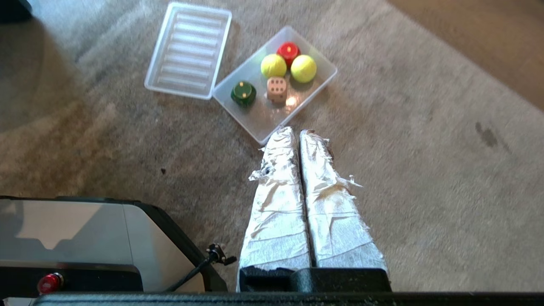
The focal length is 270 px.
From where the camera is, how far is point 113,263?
40.9 cm

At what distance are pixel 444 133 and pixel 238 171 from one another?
54.0cm

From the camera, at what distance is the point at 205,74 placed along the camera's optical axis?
732mm

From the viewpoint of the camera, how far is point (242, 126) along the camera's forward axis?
0.707 meters

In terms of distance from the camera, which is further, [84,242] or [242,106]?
[242,106]

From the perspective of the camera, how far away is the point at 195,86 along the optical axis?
726mm

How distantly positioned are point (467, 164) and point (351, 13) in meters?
0.515

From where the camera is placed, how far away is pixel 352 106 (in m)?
0.719

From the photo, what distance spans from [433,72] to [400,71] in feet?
0.300

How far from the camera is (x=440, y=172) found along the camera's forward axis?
687mm

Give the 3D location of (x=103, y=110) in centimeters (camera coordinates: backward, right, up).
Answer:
(-71.6, -44.7, 11.8)

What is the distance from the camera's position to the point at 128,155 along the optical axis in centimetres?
69.4

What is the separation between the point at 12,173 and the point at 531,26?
4.767 feet

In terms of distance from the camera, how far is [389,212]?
66.5cm

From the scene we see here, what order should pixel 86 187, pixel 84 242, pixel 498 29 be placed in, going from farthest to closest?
1. pixel 498 29
2. pixel 86 187
3. pixel 84 242

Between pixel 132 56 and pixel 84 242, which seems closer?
pixel 84 242

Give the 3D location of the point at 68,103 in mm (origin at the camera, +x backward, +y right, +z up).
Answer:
(-719, -544, 137)
